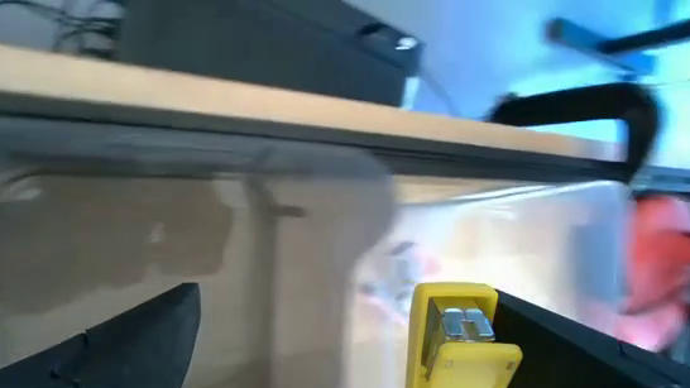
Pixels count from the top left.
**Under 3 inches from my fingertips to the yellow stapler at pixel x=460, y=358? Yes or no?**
Yes.

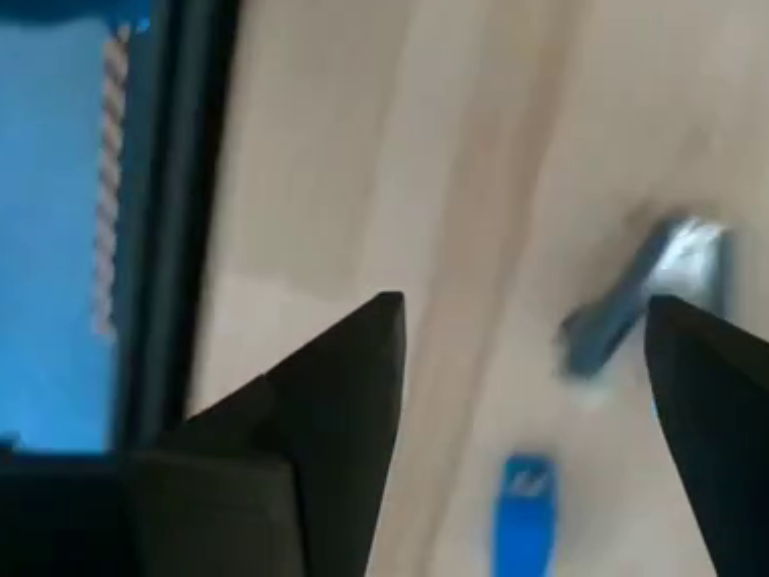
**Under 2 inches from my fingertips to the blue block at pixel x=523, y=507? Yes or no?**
No.

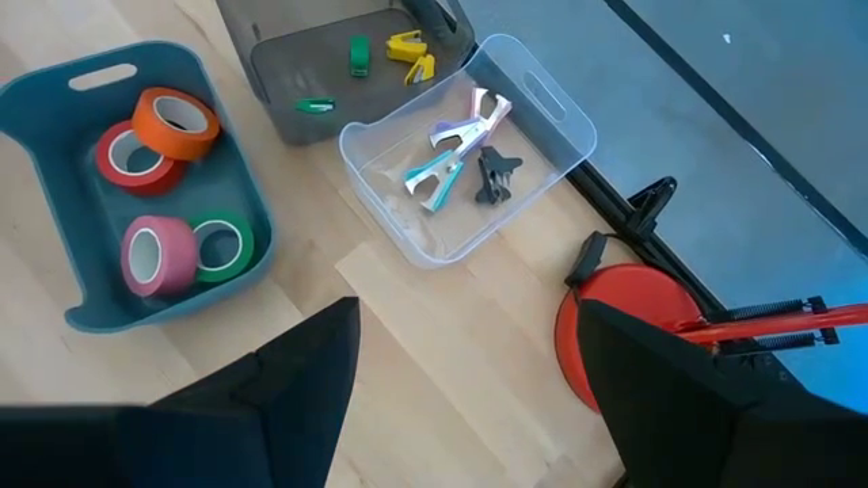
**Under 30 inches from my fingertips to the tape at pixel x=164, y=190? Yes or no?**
Yes.

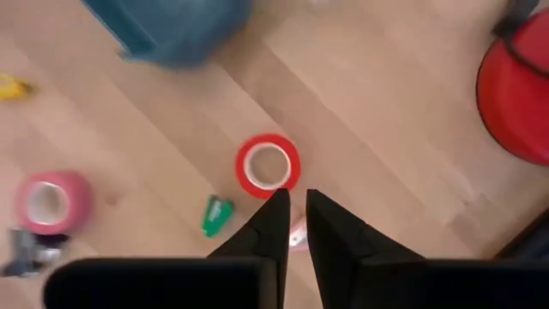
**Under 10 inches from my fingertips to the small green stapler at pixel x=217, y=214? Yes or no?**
Yes.

